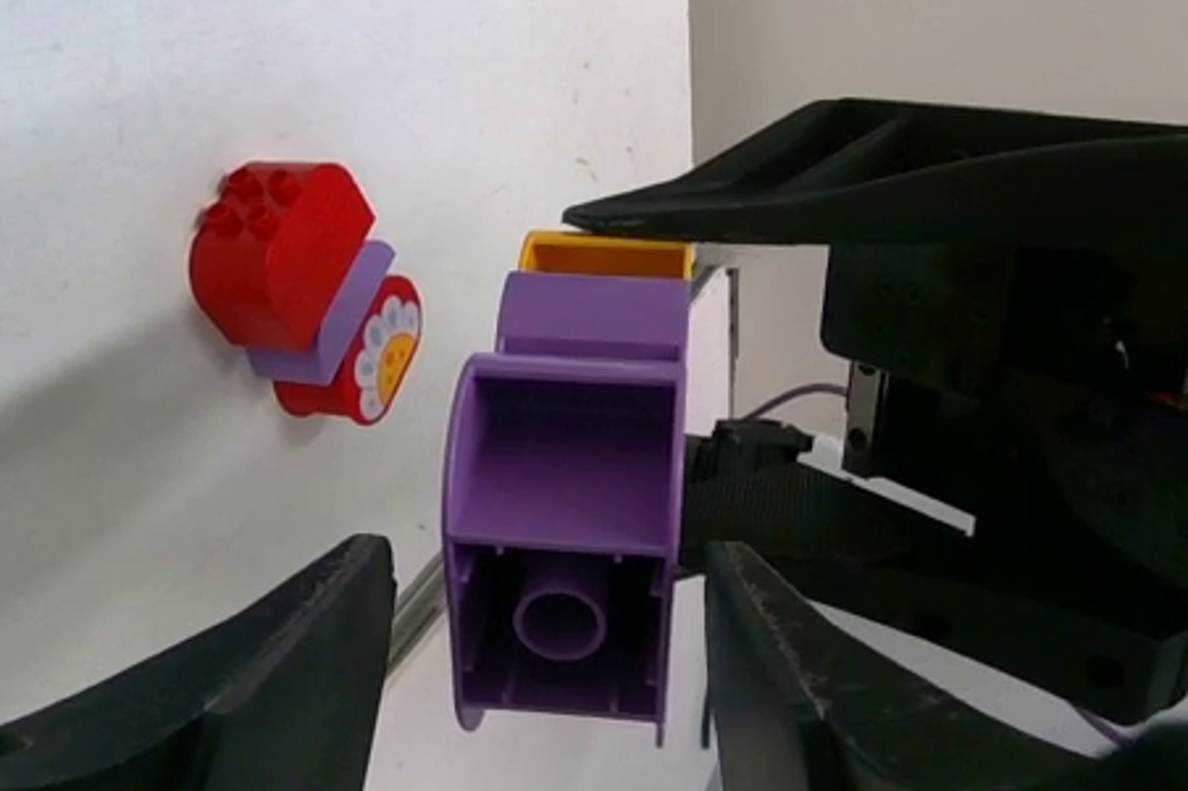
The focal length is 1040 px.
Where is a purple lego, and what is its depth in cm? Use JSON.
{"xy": [563, 461], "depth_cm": 15.0}
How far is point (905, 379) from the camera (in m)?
0.253
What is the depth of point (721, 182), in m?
0.215
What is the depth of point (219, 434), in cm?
36.5
